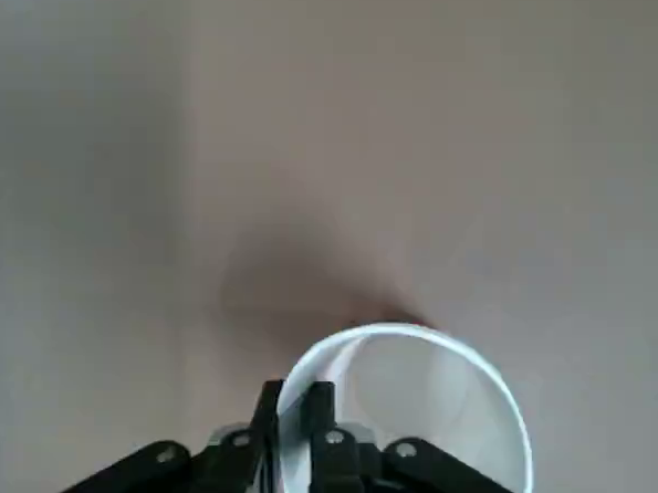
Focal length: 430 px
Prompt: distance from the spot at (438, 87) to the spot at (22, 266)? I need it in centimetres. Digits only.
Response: 21.9

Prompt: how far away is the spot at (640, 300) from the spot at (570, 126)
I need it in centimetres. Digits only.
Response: 9.5

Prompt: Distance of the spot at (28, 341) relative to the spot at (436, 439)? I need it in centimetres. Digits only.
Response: 19.6

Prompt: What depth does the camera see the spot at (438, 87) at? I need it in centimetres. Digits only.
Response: 21.2

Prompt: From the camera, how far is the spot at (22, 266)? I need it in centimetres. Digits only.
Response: 20.1

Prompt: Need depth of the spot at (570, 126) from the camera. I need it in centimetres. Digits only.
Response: 21.5

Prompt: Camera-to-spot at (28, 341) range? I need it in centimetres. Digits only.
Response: 20.1

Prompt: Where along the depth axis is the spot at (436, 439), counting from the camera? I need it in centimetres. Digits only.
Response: 19.0

